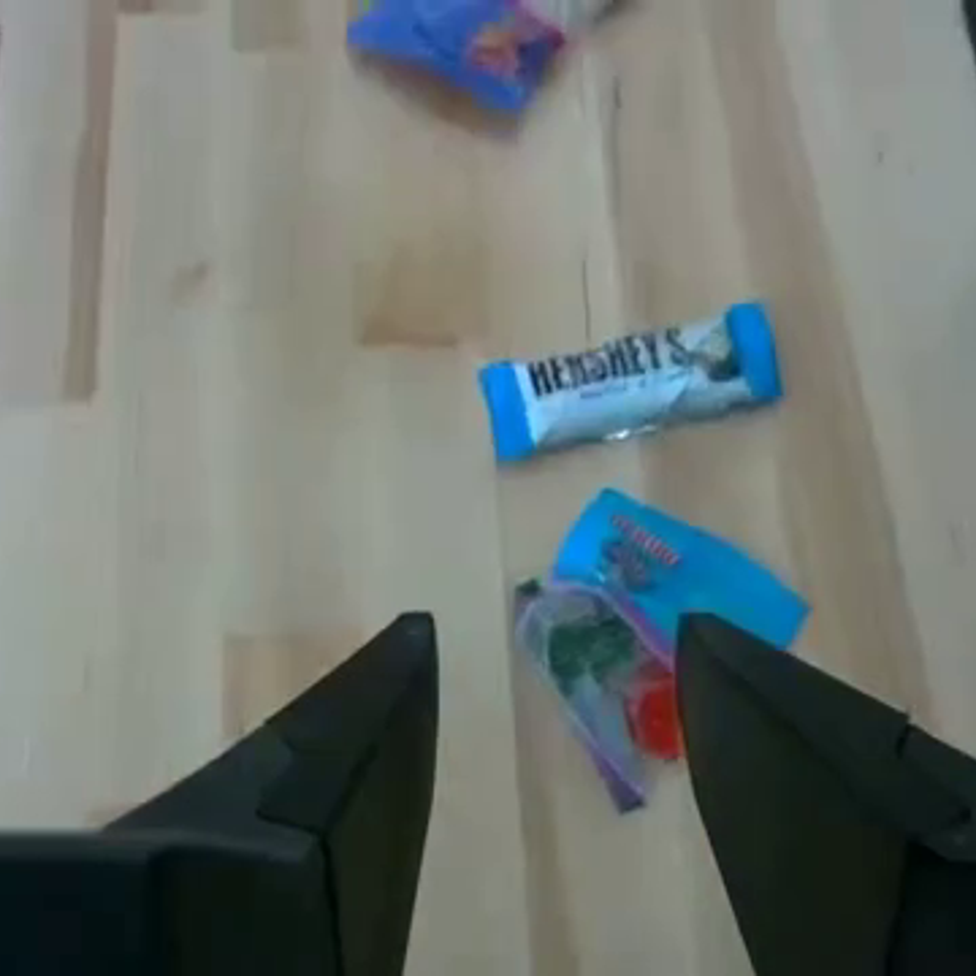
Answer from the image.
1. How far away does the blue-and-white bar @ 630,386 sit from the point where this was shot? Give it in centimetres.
27.6
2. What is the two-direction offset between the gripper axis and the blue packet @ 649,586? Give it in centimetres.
right 3.9, down 5.8
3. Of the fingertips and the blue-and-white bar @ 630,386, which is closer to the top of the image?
The blue-and-white bar @ 630,386.
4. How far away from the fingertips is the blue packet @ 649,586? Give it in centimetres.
15.5
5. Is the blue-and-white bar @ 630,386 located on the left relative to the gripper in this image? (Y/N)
N.
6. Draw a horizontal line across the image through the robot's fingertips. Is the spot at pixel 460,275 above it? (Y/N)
Y.
